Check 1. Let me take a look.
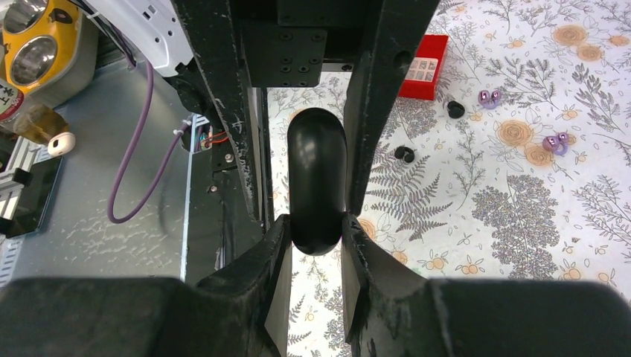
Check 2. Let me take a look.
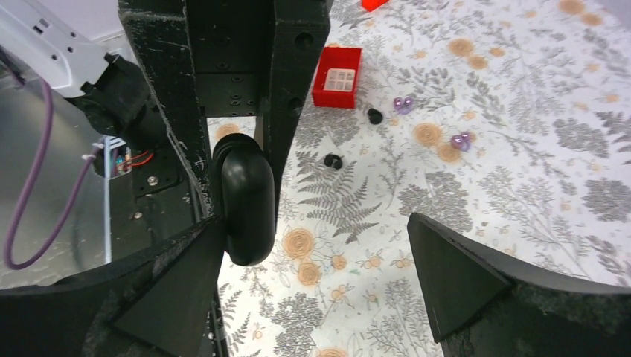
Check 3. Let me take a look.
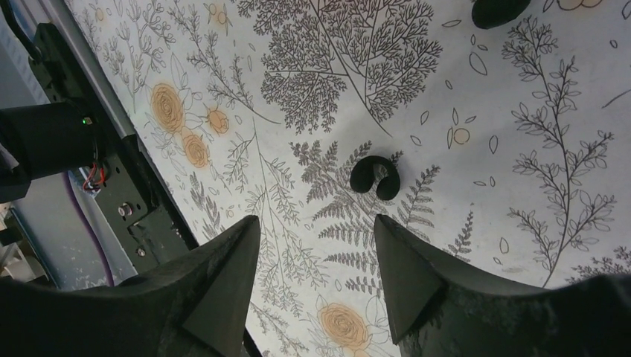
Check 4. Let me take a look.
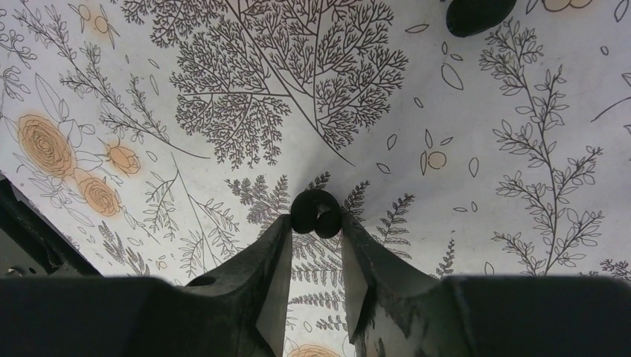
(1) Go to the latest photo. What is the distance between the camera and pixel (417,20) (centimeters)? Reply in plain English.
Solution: Close to 10.9 cm.
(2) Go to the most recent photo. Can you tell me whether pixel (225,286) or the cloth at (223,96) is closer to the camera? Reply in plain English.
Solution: Pixel (225,286) is nearer the lens.
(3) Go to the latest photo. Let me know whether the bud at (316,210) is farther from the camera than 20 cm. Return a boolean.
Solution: False
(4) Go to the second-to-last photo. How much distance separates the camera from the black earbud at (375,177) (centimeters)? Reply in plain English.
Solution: About 17.9 cm.
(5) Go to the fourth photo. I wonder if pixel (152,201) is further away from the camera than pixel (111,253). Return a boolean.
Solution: False
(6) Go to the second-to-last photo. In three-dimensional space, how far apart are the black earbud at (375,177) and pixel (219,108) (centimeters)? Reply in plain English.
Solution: Roughly 12.2 cm.
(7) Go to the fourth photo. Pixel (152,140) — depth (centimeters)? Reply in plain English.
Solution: I'd say 16.4 cm.
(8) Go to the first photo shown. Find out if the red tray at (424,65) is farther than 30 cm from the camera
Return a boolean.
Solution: True
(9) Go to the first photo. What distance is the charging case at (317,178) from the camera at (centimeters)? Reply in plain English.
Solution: Its depth is about 12.6 cm.
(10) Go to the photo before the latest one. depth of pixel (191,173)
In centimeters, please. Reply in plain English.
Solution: It's roughly 26.5 cm from the lens.
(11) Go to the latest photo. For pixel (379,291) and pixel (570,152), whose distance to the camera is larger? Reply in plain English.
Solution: That's pixel (570,152).
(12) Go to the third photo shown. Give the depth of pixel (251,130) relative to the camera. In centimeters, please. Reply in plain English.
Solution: 21.7 cm from the camera.
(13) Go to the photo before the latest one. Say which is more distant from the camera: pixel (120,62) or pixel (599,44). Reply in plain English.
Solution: Looks like pixel (120,62).
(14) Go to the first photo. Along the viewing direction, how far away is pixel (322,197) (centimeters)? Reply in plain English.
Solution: About 12.9 cm from the camera.
